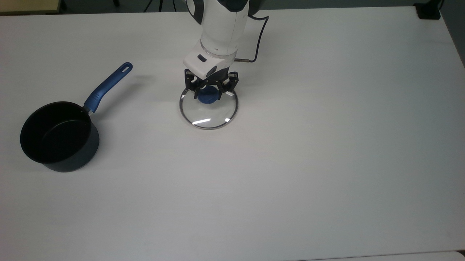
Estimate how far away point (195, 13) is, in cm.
68.0
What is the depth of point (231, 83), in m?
0.85
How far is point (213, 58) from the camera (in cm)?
70.9
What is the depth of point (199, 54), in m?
0.71
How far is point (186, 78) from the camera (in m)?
0.82
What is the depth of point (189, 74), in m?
0.82
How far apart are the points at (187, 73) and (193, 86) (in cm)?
5.4
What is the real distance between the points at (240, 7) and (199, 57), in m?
0.15
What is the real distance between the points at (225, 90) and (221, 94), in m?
0.02
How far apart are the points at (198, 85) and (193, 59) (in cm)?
14.3
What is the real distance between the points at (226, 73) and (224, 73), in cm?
0.7
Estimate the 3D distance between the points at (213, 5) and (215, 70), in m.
0.15
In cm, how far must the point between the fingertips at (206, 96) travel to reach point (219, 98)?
3.7
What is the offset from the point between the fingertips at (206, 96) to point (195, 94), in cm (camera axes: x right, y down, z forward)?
-2.7, -0.2, -3.5
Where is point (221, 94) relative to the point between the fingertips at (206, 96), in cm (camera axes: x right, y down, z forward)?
4.3, -0.4, -1.7
